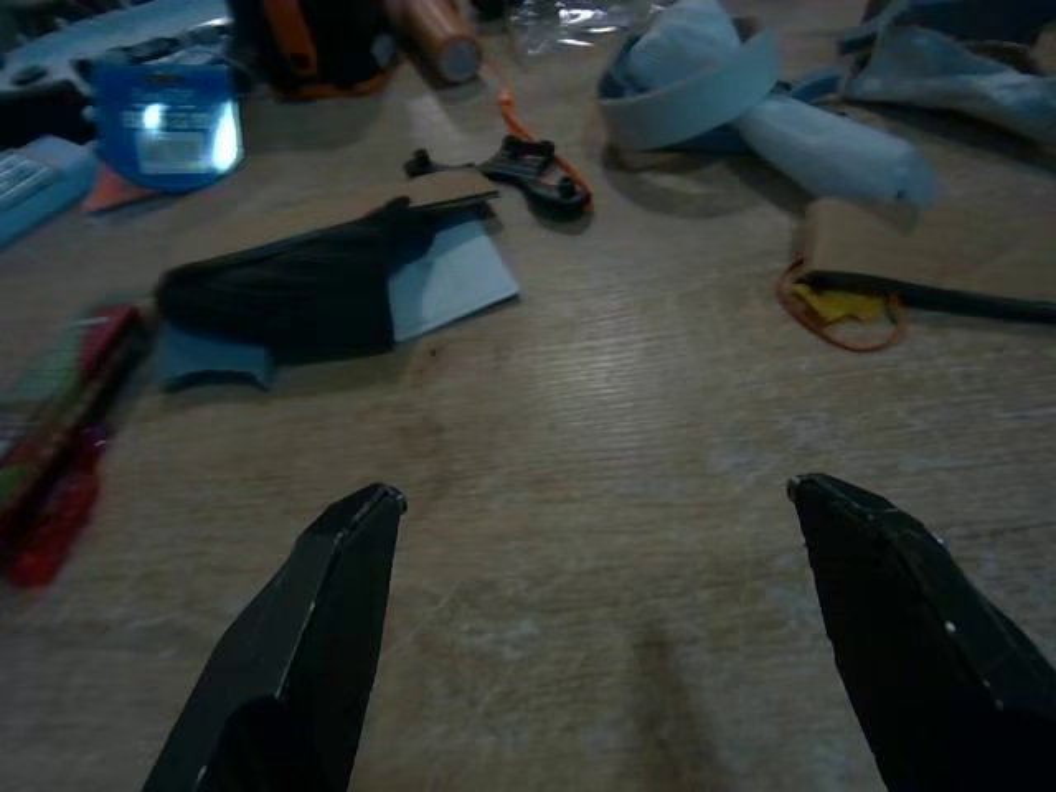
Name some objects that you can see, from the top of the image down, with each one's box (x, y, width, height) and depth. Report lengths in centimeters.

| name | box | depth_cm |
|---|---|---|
| orange black tool | [229, 0, 165, 99] | 39.2 |
| white tape roll | [599, 30, 180, 120] | 27.8 |
| orange cord | [485, 61, 107, 152] | 37.1 |
| black plastic clip | [404, 135, 187, 86] | 32.1 |
| brown cardboard piece | [173, 168, 325, 96] | 29.9 |
| brown cardboard piece | [802, 198, 254, 120] | 22.9 |
| black fabric pouch | [155, 198, 279, 165] | 24.8 |
| orange cord | [776, 259, 132, 94] | 23.6 |

